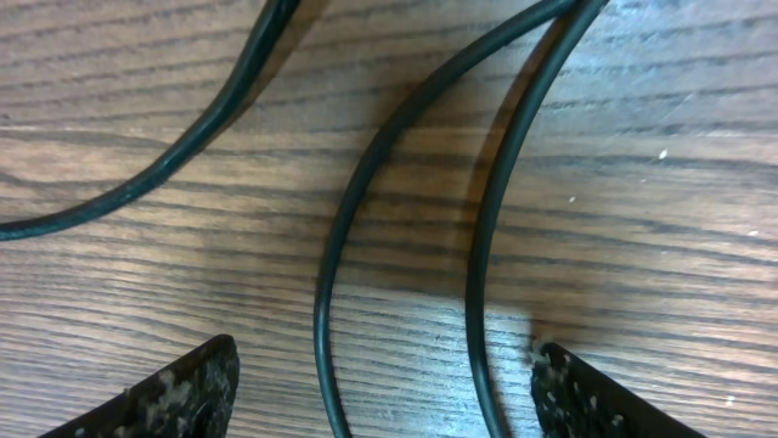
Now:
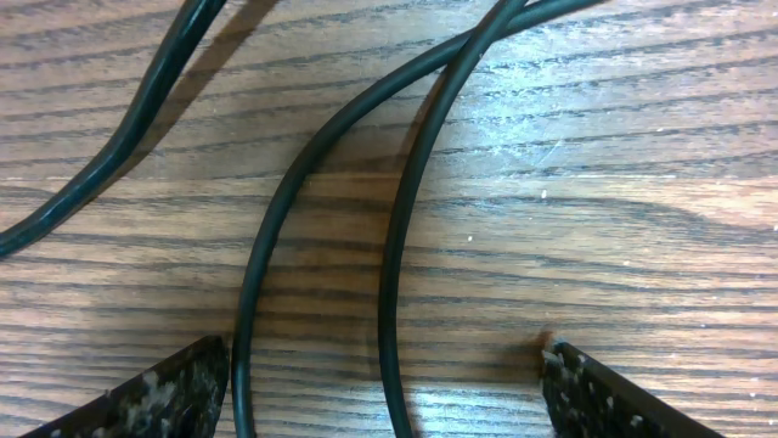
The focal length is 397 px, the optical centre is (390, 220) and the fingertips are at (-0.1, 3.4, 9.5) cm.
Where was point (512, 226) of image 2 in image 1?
[621, 188]
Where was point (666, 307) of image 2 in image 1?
out of view
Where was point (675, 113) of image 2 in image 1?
out of view
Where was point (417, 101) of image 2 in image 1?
[527, 49]
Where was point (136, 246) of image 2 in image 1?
[241, 195]
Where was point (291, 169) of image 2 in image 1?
[387, 123]
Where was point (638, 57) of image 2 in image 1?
out of view
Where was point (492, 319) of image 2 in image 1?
[587, 282]
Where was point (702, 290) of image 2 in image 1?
out of view
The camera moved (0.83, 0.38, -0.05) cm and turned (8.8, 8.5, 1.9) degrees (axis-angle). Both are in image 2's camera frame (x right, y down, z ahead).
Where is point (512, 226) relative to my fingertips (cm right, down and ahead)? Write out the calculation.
Same point in image 1: (621, 188)
Lens distortion: small
With the camera's turn undone = (621, 188) rotated by (-8.8, -8.5, -1.9) degrees = (547, 243)
Disparity in x = 547 - 512 = 35 px
Pixels from centre = 547 - 390 = 157 px
Depth = (focal length * move right - pixels from centre * move ahead) / disparity = (397 * 0.83 - 157 * (-0.05)) / 35 = (329.51 - (-7.85)) / 35 = 337.36 / 35 = 9.6 cm
Right of the camera = (x - centre x) * depth / focal length = (512 - 390) * 9.6 / 397 = 3.0 cm
Down from the camera = (y - centre y) * depth / focal length = (226 - 220) * 9.6 / 397 = 0.1 cm
Offset = (right, down, depth) - fingertips = (3.0, 0.1, 9.6) - (-0.1, 3.4, 9.5) = (3.1, -3.3, 0.1) cm
Would closing now pinch that exact spot? no
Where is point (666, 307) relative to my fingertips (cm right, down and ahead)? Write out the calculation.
Same point in image 1: out of view, so can't triangulate
Depth by eye ≈ 9.4 cm
Right of the camera ≈ 6.7 cm
Down from the camera ≈ 2.1 cm
Offset = (right, down, depth) - fingertips = (6.7, 2.1, 9.4) - (-0.1, 3.4, 9.5) = (6.8, -1.3, -0.1) cm
Would closing now pinch that exact spot? no
